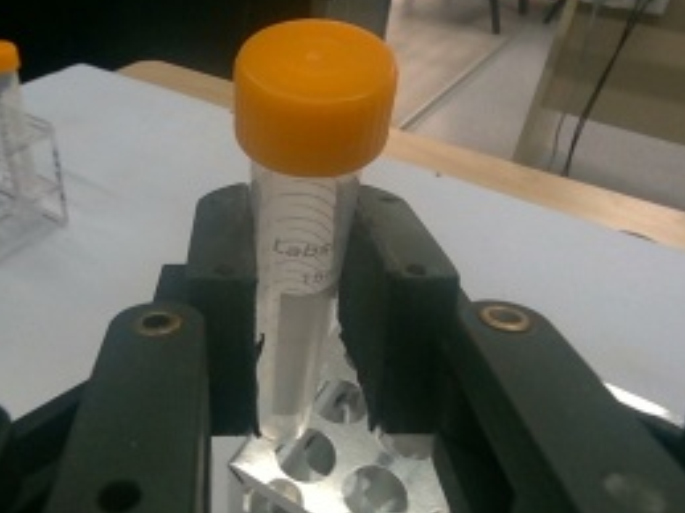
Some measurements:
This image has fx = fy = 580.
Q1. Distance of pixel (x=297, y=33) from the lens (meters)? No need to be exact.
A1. 0.07 m

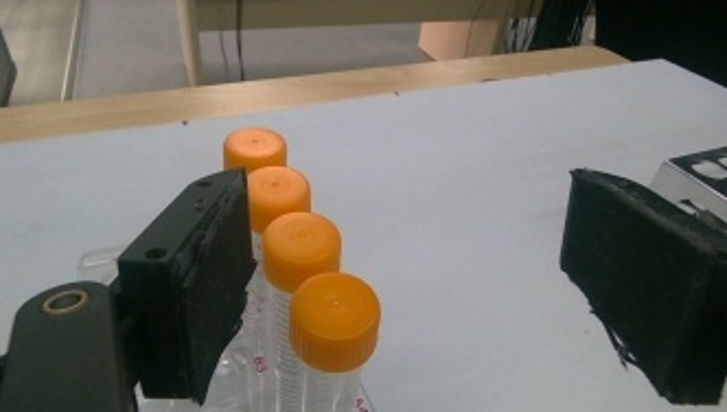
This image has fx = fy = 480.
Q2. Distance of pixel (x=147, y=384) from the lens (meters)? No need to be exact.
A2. 0.07 m

